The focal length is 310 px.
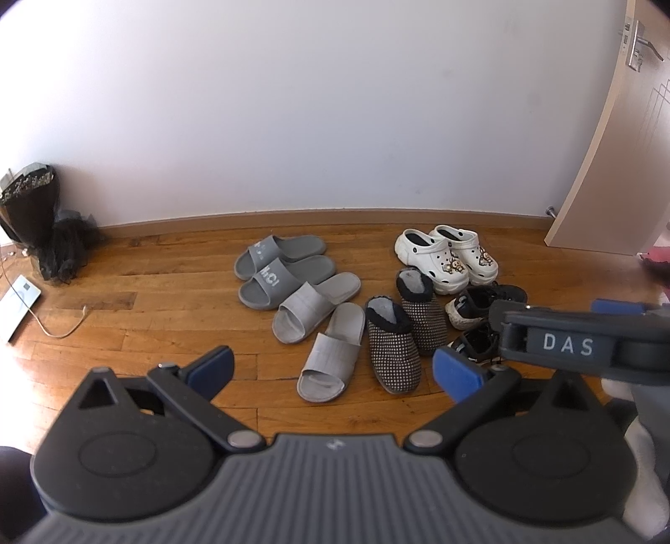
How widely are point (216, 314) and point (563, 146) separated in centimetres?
99.7

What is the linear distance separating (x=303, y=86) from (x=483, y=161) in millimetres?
490

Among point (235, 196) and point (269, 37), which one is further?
point (235, 196)

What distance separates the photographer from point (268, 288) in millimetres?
596

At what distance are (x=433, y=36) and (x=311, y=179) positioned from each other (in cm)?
45.5

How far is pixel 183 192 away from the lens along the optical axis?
0.737 metres

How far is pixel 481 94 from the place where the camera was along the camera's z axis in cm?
56.7

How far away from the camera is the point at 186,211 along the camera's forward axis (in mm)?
783

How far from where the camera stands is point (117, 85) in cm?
47.5

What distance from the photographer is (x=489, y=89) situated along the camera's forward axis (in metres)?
0.553

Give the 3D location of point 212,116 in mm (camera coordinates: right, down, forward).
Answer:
(-282, -375, 591)

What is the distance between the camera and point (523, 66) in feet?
1.609

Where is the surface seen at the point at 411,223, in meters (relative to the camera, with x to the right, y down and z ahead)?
(0.207, -0.160, 0.832)

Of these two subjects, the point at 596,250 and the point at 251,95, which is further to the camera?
the point at 596,250

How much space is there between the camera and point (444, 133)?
654mm

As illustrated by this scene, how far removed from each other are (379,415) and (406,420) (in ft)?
0.150

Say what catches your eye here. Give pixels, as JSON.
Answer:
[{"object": "floor", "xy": [17, 356]}]

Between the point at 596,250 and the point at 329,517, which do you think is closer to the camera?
the point at 329,517
